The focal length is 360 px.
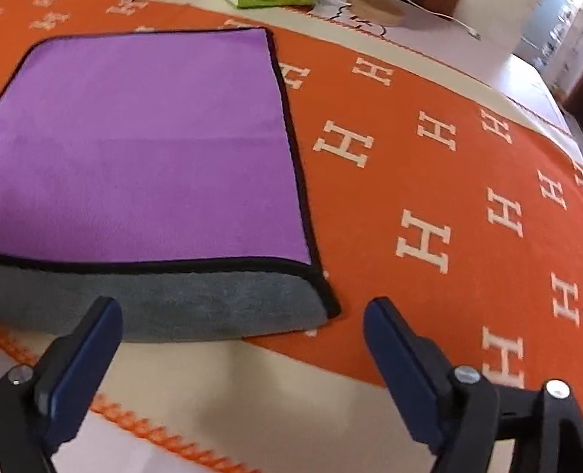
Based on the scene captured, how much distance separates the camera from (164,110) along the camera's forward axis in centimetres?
27.8

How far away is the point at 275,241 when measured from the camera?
23.5cm

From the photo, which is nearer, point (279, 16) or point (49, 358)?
point (49, 358)

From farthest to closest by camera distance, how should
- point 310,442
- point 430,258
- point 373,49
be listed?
point 373,49, point 430,258, point 310,442

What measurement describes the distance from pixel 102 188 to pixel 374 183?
21.1 centimetres

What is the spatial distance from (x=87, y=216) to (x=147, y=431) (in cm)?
14.5

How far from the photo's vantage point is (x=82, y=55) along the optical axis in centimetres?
29.9

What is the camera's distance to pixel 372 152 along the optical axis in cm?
30.6

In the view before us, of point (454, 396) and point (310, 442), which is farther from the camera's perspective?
point (310, 442)

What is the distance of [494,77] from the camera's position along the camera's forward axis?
47.2 cm

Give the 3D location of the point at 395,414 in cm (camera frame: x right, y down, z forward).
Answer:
(6.6, 10.9, 19.4)

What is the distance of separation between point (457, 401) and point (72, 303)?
0.189 m

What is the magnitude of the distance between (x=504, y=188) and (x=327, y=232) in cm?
21.4

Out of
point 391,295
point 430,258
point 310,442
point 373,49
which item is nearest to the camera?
point 310,442

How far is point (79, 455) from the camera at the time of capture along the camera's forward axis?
14.3 cm

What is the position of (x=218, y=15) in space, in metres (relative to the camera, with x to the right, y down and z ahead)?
(-0.089, -0.291, 0.400)

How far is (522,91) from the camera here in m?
0.476

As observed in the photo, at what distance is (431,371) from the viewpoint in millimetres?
83

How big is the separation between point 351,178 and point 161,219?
0.496 ft

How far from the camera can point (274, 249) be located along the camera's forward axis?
0.231 metres

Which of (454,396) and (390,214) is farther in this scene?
(390,214)

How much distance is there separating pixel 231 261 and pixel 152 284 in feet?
0.151

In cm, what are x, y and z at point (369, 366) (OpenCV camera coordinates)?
(4.9, 8.0, 20.7)
